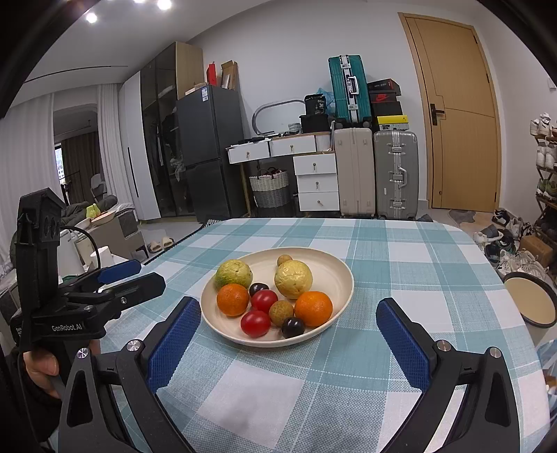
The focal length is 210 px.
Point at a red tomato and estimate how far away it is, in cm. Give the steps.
Position in the image: (256, 323)
Opposite edges: (243, 315), (267, 331)
Size in pixels = sqrt((267 - 243)^2 + (331 - 315)^2) = 29 px
Real size: about 2.9 cm
Depth = focal length * real size / size in pixels = 210 * 2.9 / 29 = 21.0 cm
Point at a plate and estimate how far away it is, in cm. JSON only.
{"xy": [333, 277], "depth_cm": 28.8}
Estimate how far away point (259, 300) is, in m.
0.232
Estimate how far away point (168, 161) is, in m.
2.149
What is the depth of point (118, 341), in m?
0.203
